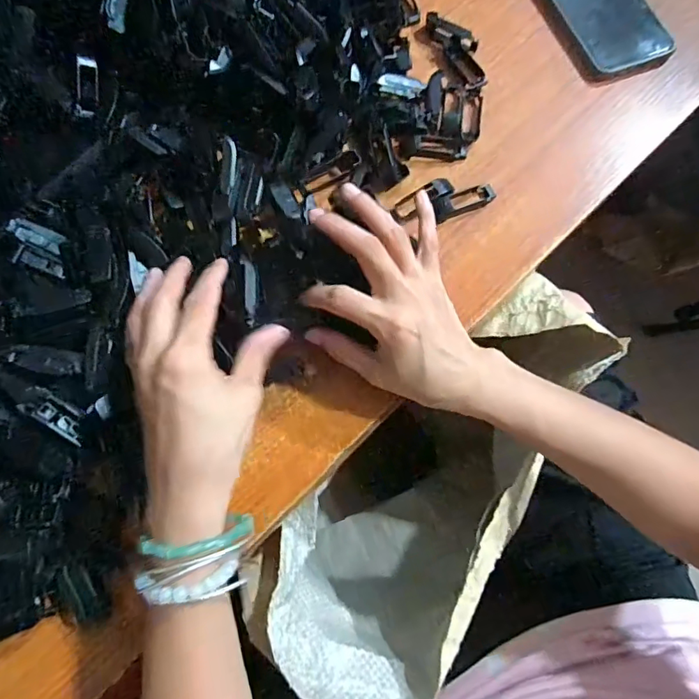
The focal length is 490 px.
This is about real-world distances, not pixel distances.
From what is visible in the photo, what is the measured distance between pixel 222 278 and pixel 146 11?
0.804 feet

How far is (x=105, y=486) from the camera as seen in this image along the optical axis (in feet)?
1.088

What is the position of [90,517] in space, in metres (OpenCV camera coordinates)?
(-0.166, 0.106, 0.331)

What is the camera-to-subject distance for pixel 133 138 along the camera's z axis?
384 mm

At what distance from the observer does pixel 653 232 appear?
85.9cm

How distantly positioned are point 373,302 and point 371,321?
0.012 meters

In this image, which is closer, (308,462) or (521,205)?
(308,462)

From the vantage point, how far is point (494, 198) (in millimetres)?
386

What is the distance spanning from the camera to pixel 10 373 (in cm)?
33.5

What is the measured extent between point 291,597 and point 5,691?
18.2cm

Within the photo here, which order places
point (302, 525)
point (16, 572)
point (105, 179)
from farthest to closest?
point (302, 525)
point (105, 179)
point (16, 572)

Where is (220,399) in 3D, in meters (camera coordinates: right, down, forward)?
(-0.070, 0.026, 0.272)

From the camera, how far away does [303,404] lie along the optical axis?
36.1cm

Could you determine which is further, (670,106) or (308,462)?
(670,106)

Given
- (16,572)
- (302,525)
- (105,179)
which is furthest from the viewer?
(302,525)

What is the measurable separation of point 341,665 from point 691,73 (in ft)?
1.797

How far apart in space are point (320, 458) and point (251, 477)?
49mm

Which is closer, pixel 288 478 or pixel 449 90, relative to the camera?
pixel 288 478

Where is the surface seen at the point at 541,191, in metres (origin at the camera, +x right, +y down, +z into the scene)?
(0.156, -0.129, 0.386)

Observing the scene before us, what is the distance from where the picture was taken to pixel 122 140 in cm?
38.3

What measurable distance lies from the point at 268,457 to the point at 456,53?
0.380 metres

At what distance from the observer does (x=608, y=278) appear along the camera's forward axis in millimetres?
996

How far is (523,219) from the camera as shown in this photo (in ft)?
1.257
